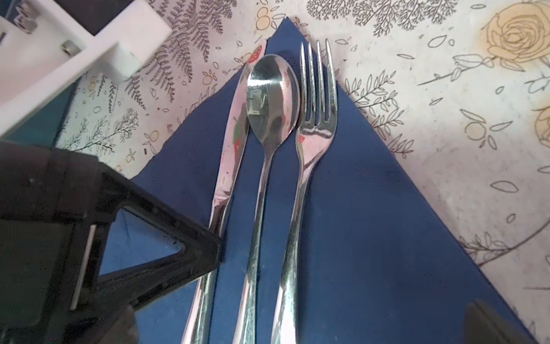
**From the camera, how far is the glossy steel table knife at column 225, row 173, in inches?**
Close to 7.7 inches.

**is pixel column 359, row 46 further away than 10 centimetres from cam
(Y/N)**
Y

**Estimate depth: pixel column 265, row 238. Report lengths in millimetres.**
Its depth is about 176 millimetres.

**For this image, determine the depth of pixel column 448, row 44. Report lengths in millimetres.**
Pixel column 448, row 44 sits about 143 millimetres away.

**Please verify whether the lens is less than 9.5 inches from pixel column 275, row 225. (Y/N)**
Y

